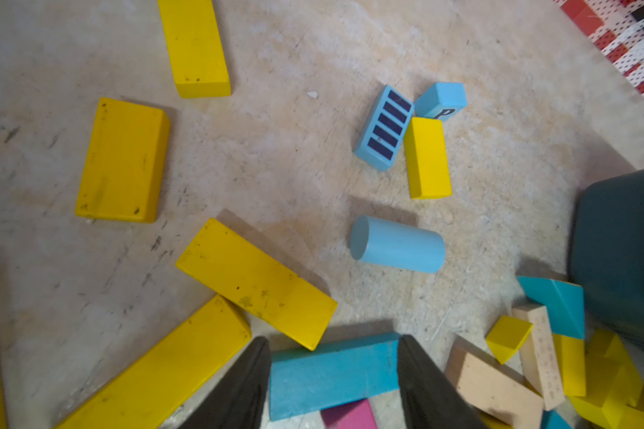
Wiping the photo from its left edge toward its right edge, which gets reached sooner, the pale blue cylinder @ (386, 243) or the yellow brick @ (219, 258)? The yellow brick
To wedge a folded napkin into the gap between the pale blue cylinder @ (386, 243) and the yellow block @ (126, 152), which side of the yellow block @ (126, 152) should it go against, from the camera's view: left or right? Right
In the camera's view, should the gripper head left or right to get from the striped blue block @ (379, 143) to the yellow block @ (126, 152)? Left
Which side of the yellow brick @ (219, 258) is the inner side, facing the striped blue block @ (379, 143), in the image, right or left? Right
